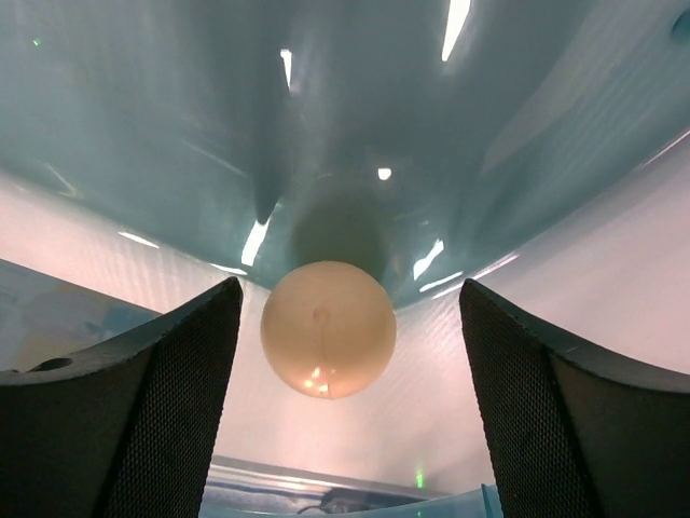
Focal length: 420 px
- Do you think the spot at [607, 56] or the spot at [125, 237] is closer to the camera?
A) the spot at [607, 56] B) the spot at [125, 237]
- A
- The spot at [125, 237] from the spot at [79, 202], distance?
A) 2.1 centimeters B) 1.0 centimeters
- A
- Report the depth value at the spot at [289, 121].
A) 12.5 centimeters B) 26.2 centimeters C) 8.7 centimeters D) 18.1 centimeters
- A
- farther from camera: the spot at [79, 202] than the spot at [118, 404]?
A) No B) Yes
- B
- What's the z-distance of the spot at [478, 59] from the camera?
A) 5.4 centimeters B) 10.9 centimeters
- B
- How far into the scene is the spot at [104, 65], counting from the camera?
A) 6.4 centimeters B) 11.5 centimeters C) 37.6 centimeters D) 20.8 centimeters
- B
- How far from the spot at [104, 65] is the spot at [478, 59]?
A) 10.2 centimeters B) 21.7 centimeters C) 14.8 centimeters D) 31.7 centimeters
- A
